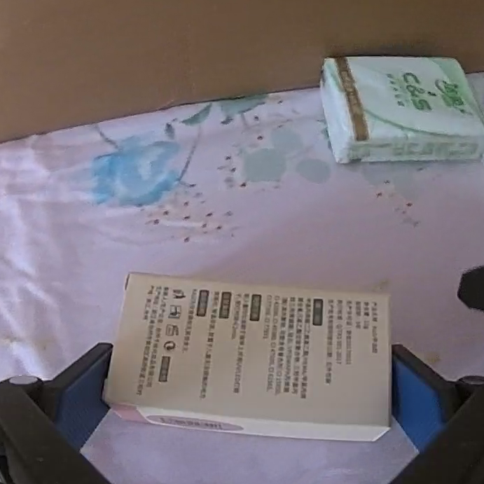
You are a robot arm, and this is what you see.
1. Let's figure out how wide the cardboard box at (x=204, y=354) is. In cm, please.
Best guess: 4.1 centimeters.
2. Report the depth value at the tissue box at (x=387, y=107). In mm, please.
The depth is 199 millimeters.
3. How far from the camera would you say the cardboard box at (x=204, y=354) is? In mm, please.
Close to 137 millimeters.
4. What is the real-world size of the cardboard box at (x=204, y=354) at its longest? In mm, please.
That's around 76 millimeters.
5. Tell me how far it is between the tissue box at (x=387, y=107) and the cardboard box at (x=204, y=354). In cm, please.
It's about 12.3 centimeters.
